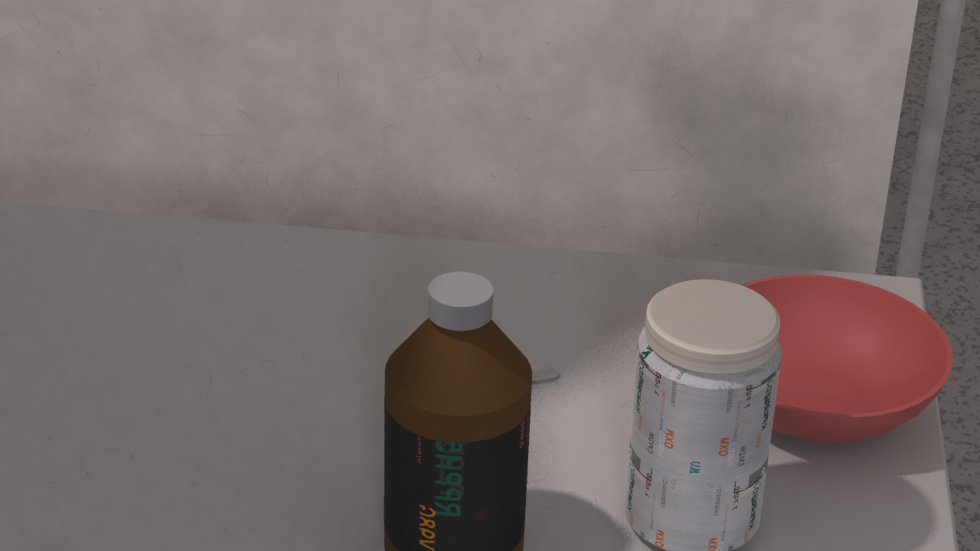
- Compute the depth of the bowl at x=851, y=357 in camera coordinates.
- 113.5 centimeters
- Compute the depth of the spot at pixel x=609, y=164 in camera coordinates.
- 154.1 centimeters
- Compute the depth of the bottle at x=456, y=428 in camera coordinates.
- 91.6 centimeters
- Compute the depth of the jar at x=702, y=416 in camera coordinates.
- 94.3 centimeters
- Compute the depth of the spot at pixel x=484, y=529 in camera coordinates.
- 95.1 centimeters
